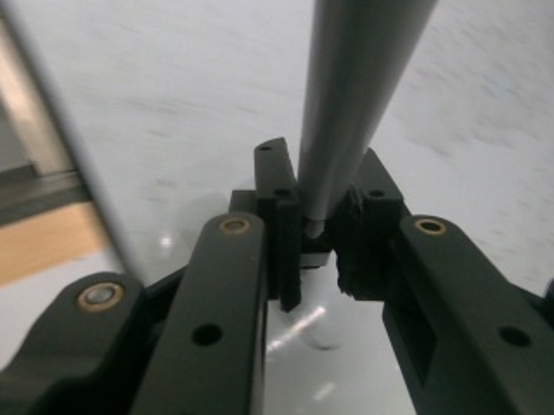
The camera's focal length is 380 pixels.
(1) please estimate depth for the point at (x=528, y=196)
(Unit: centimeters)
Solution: About 19.8 centimeters from the camera.
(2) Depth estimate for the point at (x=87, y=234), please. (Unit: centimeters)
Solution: Looks like 33.0 centimeters.
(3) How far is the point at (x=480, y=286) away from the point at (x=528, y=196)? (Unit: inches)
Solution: Looks like 6.7 inches.
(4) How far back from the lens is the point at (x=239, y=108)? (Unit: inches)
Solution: 5.2 inches or so.
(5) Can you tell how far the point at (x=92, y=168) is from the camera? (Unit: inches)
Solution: Somewhere near 4.1 inches.
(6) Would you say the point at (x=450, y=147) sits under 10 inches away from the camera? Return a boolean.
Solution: True
